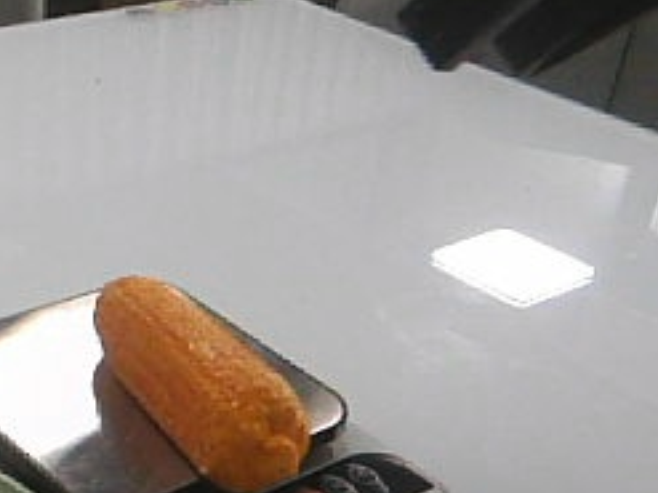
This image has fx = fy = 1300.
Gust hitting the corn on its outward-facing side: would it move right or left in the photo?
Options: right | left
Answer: right
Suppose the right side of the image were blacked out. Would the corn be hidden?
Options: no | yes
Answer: no
